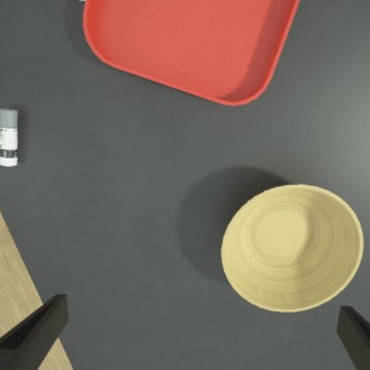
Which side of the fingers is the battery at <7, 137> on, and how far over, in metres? left by 0.178 m
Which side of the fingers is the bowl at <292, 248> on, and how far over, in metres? right by 0.086 m
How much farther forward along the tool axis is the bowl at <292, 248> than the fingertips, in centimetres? 20.8 cm
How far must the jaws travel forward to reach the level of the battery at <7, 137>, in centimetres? 19.0 cm
